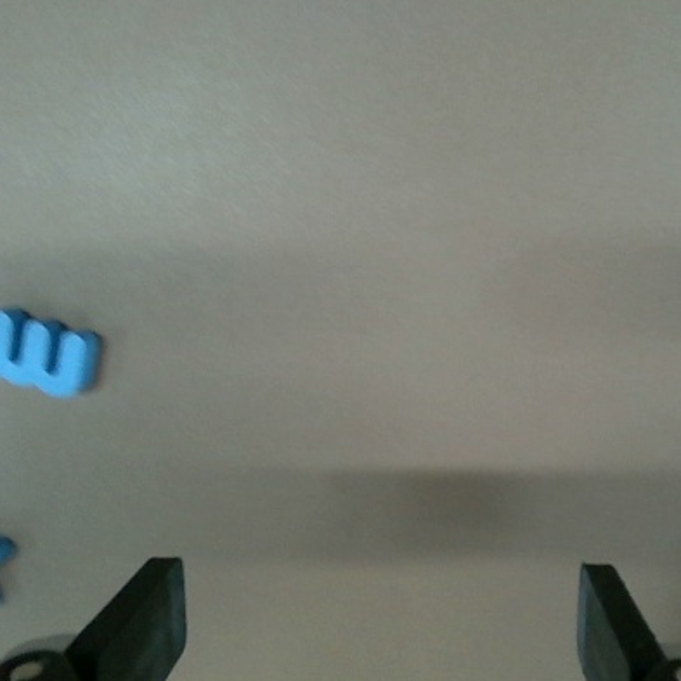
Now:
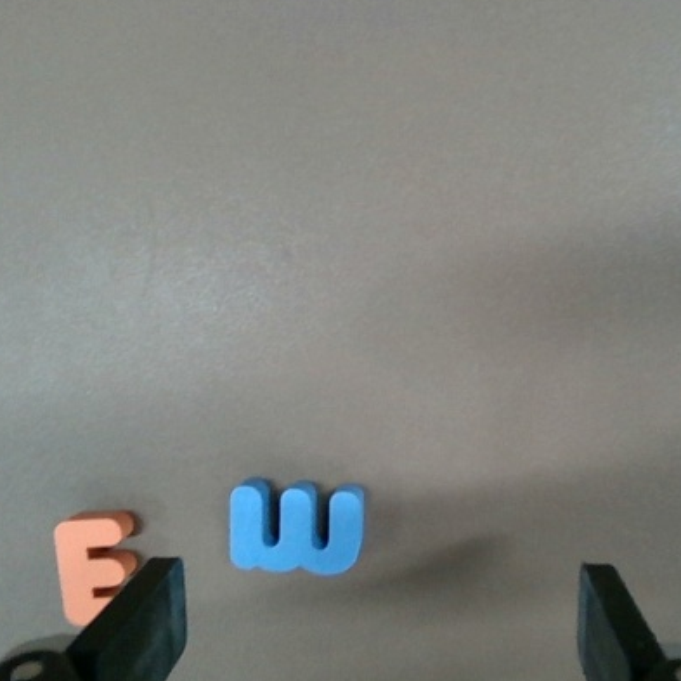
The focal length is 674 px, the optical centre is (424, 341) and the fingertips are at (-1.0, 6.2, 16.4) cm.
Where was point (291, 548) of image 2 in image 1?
[28, 368]
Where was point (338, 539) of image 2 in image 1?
[65, 371]
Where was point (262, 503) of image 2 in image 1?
[10, 327]
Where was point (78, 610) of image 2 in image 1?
out of view
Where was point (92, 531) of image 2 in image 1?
out of view
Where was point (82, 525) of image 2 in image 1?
out of view
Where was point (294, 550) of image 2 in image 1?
[30, 370]
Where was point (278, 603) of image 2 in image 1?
[15, 409]
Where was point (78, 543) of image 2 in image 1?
out of view
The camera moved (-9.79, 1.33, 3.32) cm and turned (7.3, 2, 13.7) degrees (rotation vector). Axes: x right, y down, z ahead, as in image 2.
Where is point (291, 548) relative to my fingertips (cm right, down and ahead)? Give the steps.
In image 1: (28, 368)
Lens distortion: small
Without the rotation = (28, 368) rotated by (-7.3, -2, -13.7) degrees = (15, 556)
Shift in x = 15 − 291 = -276 px
Pixels from centre = 15 − 424 = -409 px
Depth = (focal length × move right − pixels from centre × move ahead) / shift = (674 × (-9.79) − (-409) × 3.32) / (-276) = (-6598.46 − (-1357.88)) / (-276) = -5240.58 / (-276) = 19.0 cm
Right of the camera = (x − centre x) × depth / focal length = (291 − 424) × 19.0 / 674 = -3.7 cm
Down from the camera = (y − centre y) × depth / focal length = (548 − 341) × 19.0 / 674 = 5.8 cm
From the fingertips = (right, down, depth) − fingertips = (-3.7, 5.8, 19.0) − (-1.0, 6.2, 16.4) = (-2.7, -0.4, 2.6) cm
Would the fingertips close on that exact spot? no
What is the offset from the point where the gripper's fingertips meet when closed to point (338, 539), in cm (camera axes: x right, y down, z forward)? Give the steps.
In image 1: (65, 371)
Lens distortion: small
Without the rotation = (65, 371) rotated by (-7.3, -2, -13.7) degrees = (55, 550)
Shift in x = 55 − 338 = -283 px
Pixels from centre = 55 − 424 = -369 px
Depth = (focal length × move right − pixels from centre × move ahead) / shift = (674 × (-9.79) − (-369) × 3.32) / (-283) = (-6598.46 − (-1225.08)) / (-283) = -5373.38 / (-283) = 19.0 cm
Right of the camera = (x − centre x) × depth / focal length = (338 − 424) × 19.0 / 674 = -2.4 cm
Down from the camera = (y − centre y) × depth / focal length = (539 − 341) × 19.0 / 674 = 5.6 cm
From the fingertips = (right, down, depth) − fingertips = (-2.4, 5.6, 19.0) − (-1.0, 6.2, 16.4) = (-1.4, -0.6, 2.6) cm
Would the fingertips close on that exact spot? no
